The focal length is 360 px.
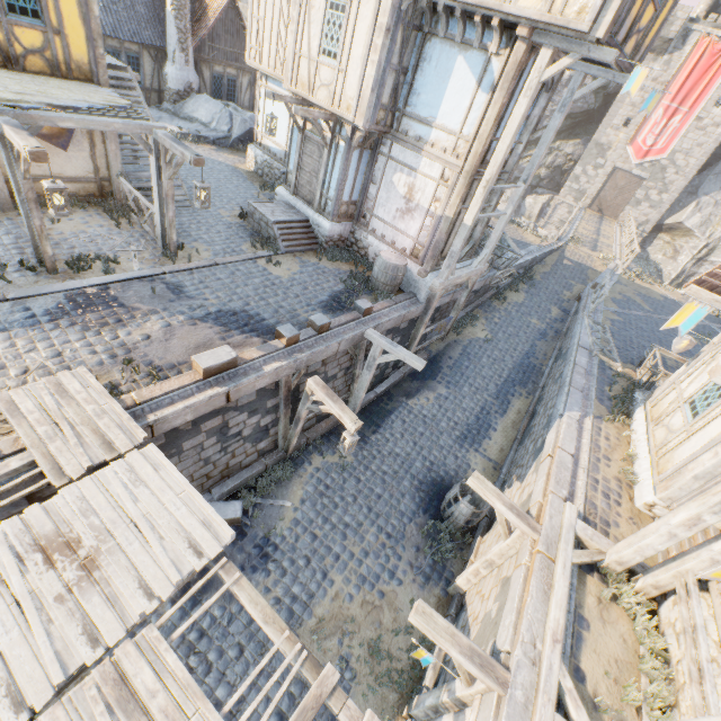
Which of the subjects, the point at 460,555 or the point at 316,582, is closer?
the point at 316,582

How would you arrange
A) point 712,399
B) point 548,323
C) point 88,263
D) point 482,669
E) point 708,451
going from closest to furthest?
point 482,669, point 708,451, point 712,399, point 88,263, point 548,323

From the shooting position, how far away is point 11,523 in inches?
170

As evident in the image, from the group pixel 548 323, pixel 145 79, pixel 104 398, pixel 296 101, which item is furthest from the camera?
pixel 145 79

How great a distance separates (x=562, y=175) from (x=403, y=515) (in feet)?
136

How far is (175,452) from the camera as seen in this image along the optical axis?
709cm

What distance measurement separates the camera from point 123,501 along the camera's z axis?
485 centimetres

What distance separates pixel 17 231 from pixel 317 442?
9.27 m

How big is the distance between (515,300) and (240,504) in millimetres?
15688

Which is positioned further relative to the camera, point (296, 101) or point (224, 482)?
point (296, 101)

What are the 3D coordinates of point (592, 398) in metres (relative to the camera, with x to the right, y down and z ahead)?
(6.58, 1.07, 10.25)

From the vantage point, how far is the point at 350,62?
9.79 metres

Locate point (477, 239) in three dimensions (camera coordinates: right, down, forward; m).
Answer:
(4.13, -4.29, 12.77)

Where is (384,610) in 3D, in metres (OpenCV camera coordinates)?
(0.53, 5.47, 7.90)

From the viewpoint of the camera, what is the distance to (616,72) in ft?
29.8

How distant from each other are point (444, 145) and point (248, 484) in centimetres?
1048

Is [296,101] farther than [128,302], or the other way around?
[296,101]

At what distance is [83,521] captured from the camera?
4531 millimetres

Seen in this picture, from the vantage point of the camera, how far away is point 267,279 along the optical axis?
10.4m

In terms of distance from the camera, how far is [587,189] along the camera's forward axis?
117ft

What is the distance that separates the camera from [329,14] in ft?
32.3

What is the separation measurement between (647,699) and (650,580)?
5.42 ft

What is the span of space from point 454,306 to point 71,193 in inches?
512
